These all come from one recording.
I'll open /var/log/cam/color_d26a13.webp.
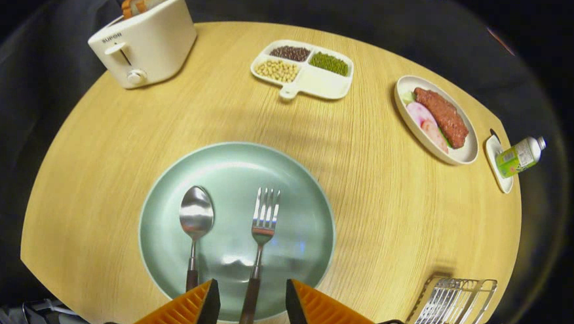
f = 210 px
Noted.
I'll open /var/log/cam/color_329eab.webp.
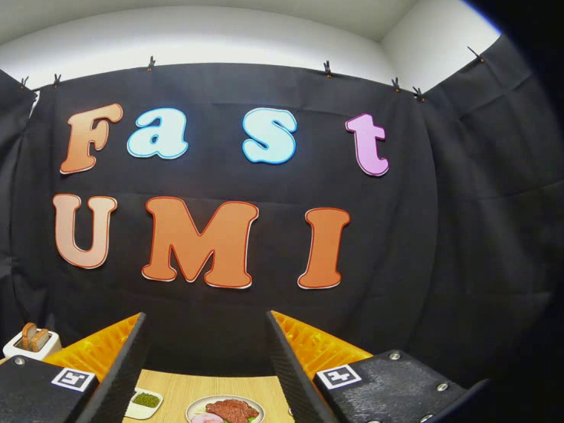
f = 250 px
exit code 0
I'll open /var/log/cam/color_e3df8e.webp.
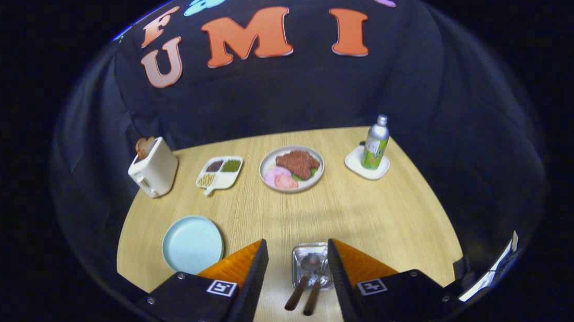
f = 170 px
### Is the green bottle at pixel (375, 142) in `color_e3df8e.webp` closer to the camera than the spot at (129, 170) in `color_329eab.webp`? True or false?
True.

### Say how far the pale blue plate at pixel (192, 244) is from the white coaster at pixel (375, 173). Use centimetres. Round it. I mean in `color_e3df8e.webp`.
60 cm.

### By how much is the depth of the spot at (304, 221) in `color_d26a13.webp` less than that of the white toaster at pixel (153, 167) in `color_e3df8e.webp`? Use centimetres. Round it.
25 cm.

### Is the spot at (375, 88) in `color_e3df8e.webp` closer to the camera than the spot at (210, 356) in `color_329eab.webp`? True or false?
True.

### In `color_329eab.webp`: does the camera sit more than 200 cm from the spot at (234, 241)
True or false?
False.

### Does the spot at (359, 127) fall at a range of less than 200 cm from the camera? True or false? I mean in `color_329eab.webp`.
True.

